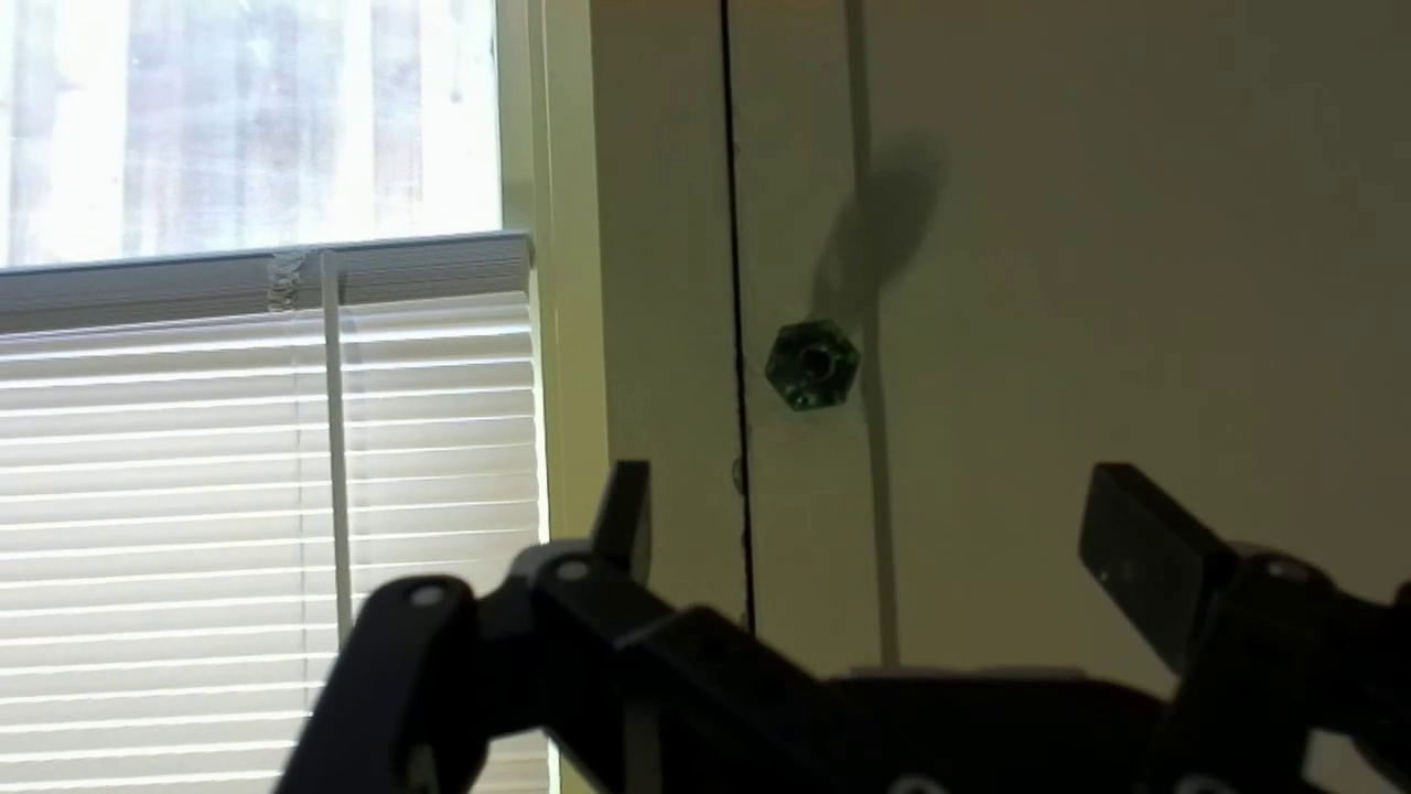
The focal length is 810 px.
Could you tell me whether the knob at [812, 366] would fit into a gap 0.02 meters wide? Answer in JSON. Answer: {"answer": false}
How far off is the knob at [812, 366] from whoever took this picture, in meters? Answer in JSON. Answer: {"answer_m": 0.255}
